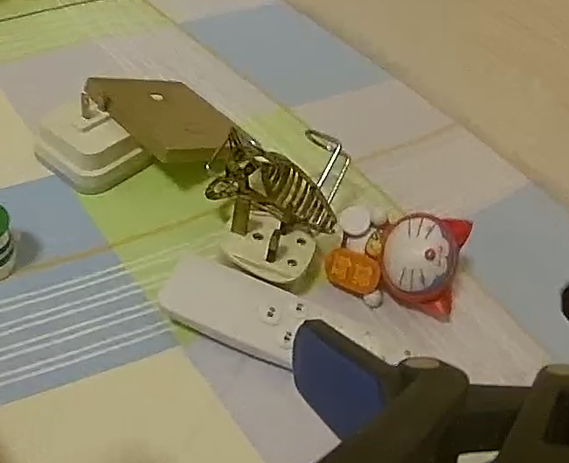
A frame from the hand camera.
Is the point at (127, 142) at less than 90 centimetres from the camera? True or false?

True

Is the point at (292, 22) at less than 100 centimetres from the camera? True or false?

True

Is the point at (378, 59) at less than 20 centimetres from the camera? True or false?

False

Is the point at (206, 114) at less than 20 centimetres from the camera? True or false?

False

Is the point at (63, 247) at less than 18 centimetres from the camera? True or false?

False

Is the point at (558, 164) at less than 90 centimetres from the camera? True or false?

True

